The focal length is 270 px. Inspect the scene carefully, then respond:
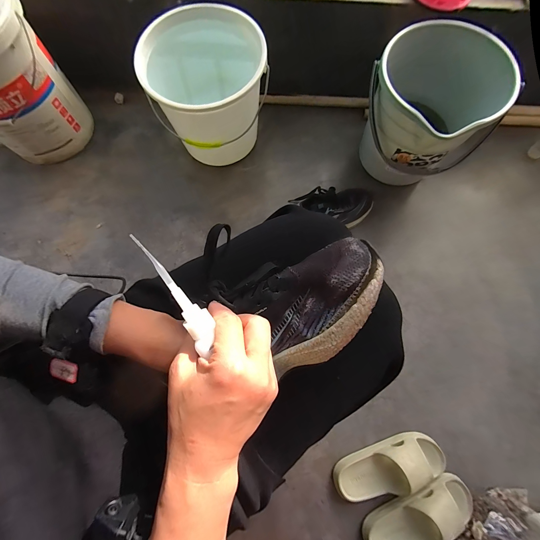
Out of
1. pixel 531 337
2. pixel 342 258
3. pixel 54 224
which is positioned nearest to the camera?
pixel 342 258

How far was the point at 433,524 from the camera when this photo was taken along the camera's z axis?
0.558 metres

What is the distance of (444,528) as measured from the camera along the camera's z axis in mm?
556

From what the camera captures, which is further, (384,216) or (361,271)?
(384,216)

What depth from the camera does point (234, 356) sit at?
7.23 inches

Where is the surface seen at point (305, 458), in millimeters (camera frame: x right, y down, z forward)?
(85, 455, 641)

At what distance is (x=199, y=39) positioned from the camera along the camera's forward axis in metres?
0.762

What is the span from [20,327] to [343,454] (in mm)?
691

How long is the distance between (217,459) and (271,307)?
125mm

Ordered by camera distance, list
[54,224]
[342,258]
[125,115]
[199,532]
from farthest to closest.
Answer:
1. [125,115]
2. [54,224]
3. [342,258]
4. [199,532]

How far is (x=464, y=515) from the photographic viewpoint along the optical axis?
0.582 meters

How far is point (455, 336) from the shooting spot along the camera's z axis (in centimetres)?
69.4

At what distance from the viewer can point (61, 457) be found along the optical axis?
0.222 m

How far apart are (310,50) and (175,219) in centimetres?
62.1

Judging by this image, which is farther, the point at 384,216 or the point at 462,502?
the point at 384,216

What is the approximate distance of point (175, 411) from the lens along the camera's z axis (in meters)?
0.188

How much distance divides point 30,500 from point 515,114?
1300 mm

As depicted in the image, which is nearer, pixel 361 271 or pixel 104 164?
pixel 361 271

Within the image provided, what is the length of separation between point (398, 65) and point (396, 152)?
0.225m

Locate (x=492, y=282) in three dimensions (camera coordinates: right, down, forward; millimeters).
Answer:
(610, 36, 741)

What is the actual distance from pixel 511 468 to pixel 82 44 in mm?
1554

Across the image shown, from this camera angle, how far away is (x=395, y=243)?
78.8cm

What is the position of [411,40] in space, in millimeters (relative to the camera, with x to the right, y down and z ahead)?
(336, -544, 650)
